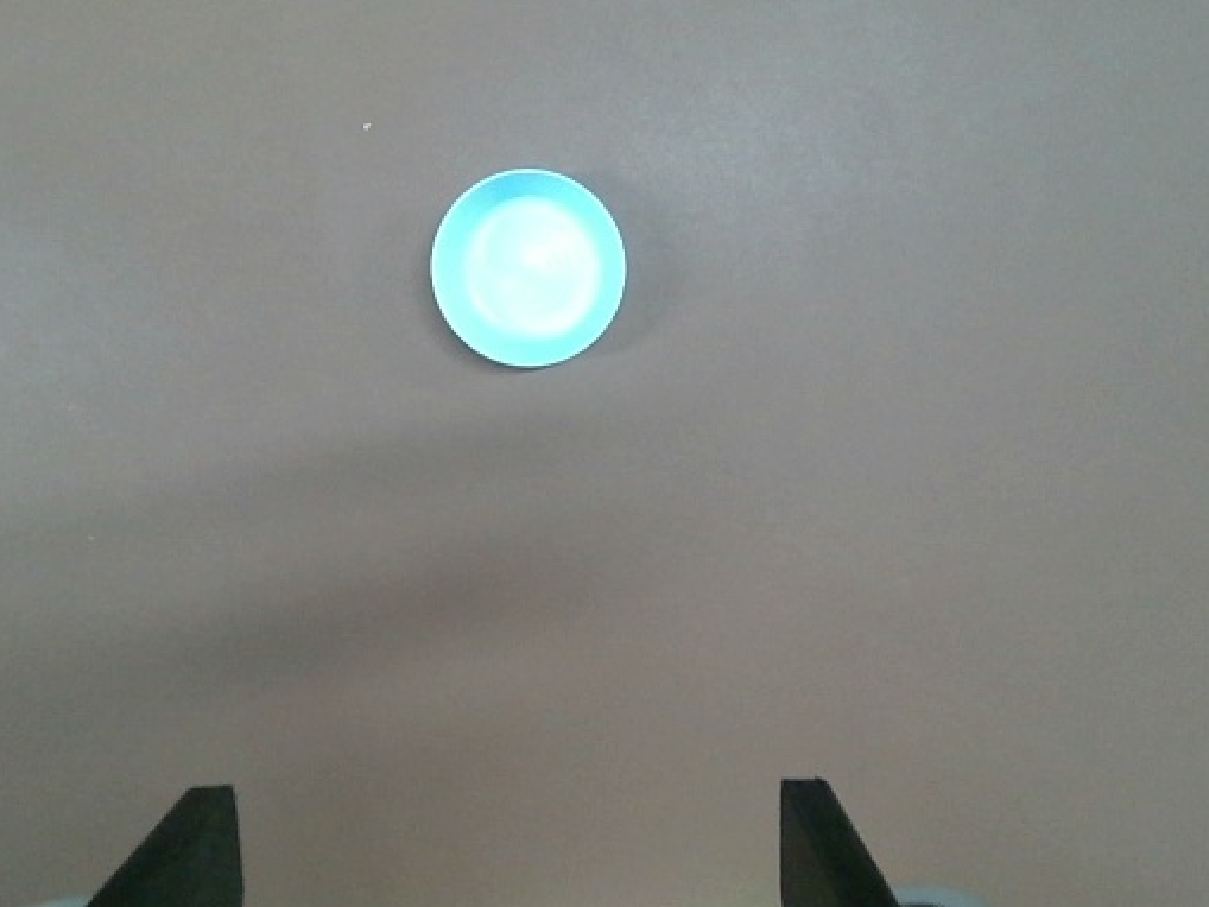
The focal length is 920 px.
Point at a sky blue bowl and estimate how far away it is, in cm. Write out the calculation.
Position in the image: (526, 245)
Opposite edges: (459, 198), (598, 338)
Apparent size = sqrt((598 - 459)^2 + (338 - 198)^2) = 197 px
Real size ≈ 12.3 cm
Depth = focal length * real size / apparent size = 920 * 12.3 / 197 = 57.4 cm
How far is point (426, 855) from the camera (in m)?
0.694
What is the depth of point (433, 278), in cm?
58.1
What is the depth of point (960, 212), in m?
0.598
